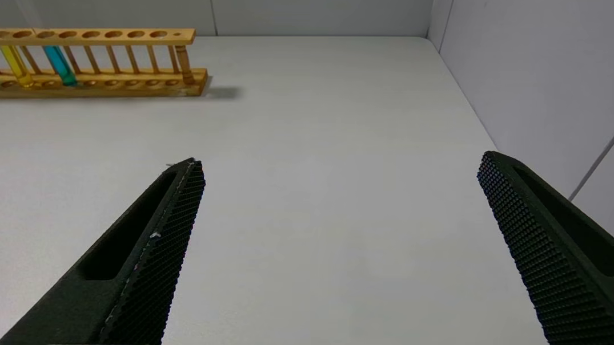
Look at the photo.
Question: How much distance lies between the spot at [405, 200] and the spot at [399, 142], point to point (inches)? Digits only.
Answer: 4.5

Question: The spot at [339, 174] — depth (inches)? Digits only.
Answer: 17.2

Question: What distance is there between the spot at [586, 97] and the spot at [339, 174] (inches)? Digits only.
Answer: 10.1

Question: So how far is the spot at [493, 181] from the spot at [247, 159] (inches)? Digits only.
Answer: 13.9

Question: Depth difference? the spot at [247, 159] vs. the spot at [590, 344]. Report lengths in inches. Digits only.
Answer: 14.7

Question: how far away is the spot at [493, 181] from the camera in this shot
Report lengths in inches. Digits only.
Answer: 4.7

Question: At what distance from the camera does the spot at [586, 97] appear (inches)? Digits only.
Answer: 13.8

Question: The spot at [399, 142] is how far from the camera (inches)? Digits only.
Answer: 19.5

